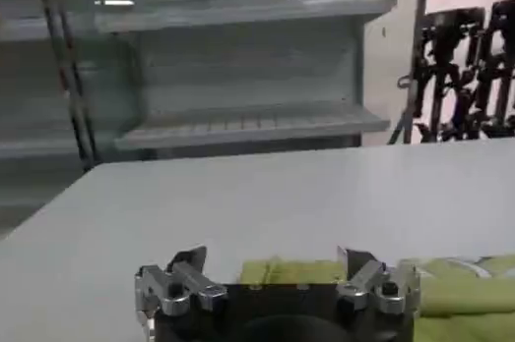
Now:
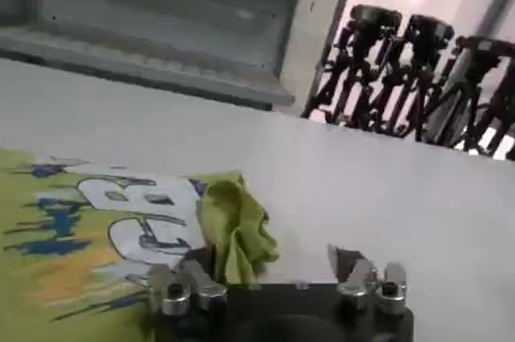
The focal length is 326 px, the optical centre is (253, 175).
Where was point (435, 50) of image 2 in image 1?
out of view
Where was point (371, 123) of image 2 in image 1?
[475, 123]
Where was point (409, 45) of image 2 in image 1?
[497, 33]
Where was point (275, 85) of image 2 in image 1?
[361, 114]
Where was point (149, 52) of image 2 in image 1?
[241, 117]
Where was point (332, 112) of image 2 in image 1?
[427, 124]
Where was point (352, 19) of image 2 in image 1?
[423, 28]
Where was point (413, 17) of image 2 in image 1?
[495, 5]
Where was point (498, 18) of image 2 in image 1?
out of view
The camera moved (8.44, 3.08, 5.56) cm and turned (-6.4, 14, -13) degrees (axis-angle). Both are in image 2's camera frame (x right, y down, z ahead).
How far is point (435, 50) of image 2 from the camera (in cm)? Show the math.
Same point in image 1: out of view, so can't triangulate
Depth by eye ~ 122.9 cm
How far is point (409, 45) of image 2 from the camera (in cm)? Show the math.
Same point in image 1: (497, 33)
Lens distortion: small
With the camera's turn undone = (497, 33) rotated by (6.4, -14, 13) degrees = (423, 58)
Disparity in x = 423 - 409 = 14 px
Pixels from centre = 423 - 253 = 170 px
Depth = (focal length * move right - pixels from centre * move ahead) / disparity = (326 * 8.44 - 170 * 5.56) / 14 = (2751.44 - 945.2) / 14 = 1806.24 / 14 = 129.0 cm
